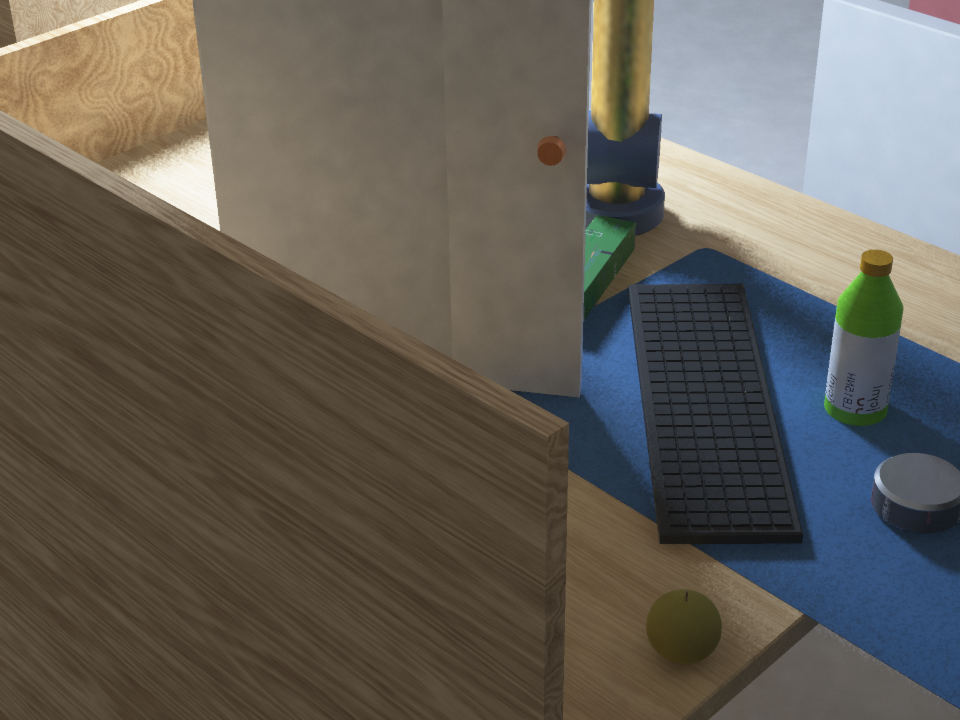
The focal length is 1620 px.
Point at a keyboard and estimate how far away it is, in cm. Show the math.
Position in the image: (709, 418)
Endpoints: (644, 422), (772, 406)
Span in the image = sqrt((772 - 644)^2 + (422 - 406)^2) = 129 px
Physical span: about 13.3 cm
Depth = focal length * physical span / span in the image = 1620 * 13.3 / 129 = 167.0 cm
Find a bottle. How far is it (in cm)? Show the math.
Position in the image: (864, 344)
Endpoints: (833, 332), (897, 342)
Span in the image = sqrt((897 - 833)^2 + (342 - 332)^2) = 65 px
Physical span: about 6.2 cm
Depth = focal length * physical span / span in the image = 1620 * 6.2 / 65 = 154.5 cm
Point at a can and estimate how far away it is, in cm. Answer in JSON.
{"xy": [917, 493], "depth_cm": 148.2}
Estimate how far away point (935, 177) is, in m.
3.065
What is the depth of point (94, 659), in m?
1.700
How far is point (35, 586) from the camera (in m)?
1.736
